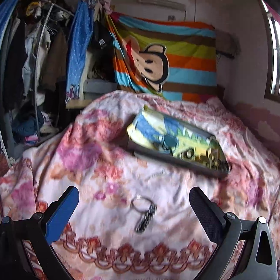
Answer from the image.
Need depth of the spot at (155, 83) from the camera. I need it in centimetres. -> Around 158.1 cm
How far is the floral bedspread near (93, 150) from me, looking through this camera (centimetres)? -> Around 32.0 cm
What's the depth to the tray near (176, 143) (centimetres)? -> Around 39.8 cm
